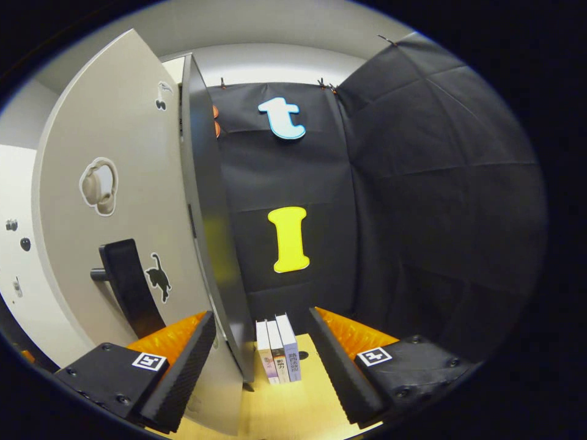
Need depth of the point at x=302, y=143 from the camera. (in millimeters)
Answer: The depth is 849 millimeters.
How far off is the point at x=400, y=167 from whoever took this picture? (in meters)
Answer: Its depth is about 0.63 meters.
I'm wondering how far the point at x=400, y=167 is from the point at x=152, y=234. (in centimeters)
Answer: Looks like 76 centimeters.
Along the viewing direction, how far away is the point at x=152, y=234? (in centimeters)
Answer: That's 17 centimeters.
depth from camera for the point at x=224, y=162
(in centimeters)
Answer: The point at x=224, y=162 sits about 73 centimeters away.
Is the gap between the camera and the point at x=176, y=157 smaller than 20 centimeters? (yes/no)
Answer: No.
